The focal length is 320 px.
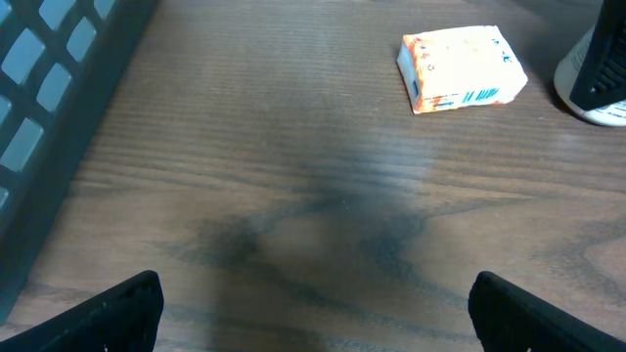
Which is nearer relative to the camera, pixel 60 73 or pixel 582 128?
pixel 60 73

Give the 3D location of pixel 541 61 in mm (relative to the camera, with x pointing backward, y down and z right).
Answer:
(-246, -91, 177)

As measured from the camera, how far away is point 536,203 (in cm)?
19.9

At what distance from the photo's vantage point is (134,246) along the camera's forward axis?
190 millimetres

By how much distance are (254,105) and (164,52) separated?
9.2cm

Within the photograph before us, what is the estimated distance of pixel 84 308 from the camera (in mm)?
70

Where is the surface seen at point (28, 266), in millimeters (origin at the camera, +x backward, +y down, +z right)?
(-182, 52, -166)

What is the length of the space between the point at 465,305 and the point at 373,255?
57 millimetres

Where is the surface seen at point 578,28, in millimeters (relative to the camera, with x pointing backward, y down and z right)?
(-259, -122, 218)

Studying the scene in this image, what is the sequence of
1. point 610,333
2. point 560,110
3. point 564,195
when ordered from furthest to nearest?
point 560,110
point 564,195
point 610,333

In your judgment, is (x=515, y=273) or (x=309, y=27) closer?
(x=515, y=273)

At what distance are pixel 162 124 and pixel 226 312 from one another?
0.445 ft

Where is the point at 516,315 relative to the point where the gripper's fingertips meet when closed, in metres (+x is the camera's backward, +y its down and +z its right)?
(0.022, -0.002, 0.048)

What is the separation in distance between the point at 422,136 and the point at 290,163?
0.305ft

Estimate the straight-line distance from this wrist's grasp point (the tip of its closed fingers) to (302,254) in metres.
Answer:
0.093

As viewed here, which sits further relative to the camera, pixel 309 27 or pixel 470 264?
pixel 309 27

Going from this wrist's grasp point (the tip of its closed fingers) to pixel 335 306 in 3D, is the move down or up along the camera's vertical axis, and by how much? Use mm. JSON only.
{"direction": "down", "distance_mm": 39}

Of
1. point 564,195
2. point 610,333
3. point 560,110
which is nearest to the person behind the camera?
point 610,333

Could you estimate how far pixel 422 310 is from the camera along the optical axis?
0.574ft

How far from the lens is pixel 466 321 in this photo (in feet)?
0.566

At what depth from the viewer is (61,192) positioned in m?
0.199

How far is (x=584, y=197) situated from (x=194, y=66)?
28.7cm

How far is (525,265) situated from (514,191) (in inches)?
1.85

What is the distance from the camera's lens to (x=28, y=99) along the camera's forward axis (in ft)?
0.533

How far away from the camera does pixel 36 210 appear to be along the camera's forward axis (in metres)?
0.183

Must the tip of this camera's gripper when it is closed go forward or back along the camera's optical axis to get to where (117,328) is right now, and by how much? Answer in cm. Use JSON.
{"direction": "back", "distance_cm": 1.8}

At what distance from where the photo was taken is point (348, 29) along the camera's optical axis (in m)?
0.260
